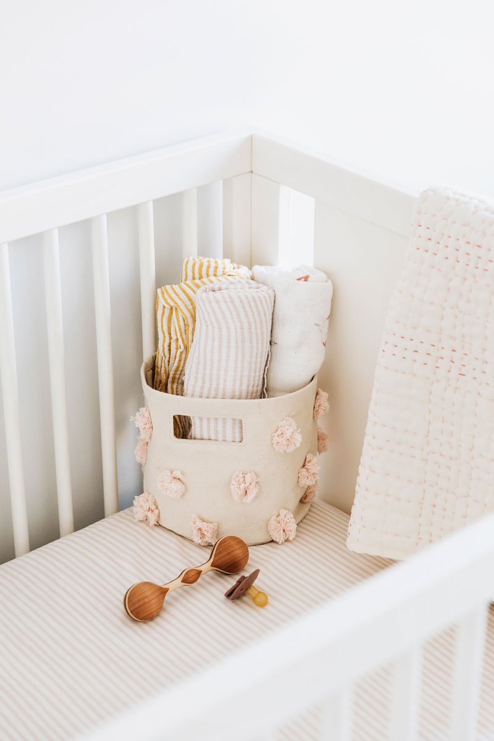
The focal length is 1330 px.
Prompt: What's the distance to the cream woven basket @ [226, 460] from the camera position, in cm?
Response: approximately 158.2 centimeters

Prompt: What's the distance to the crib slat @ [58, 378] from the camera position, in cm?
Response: approximately 158.9 centimeters

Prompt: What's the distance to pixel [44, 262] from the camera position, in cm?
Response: approximately 153.9 centimeters

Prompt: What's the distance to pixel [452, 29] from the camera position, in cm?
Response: approximately 194.3 centimeters

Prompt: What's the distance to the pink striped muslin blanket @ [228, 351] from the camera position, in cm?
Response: approximately 155.9 centimeters

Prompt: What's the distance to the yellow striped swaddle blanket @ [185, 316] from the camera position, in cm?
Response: approximately 160.0 centimeters

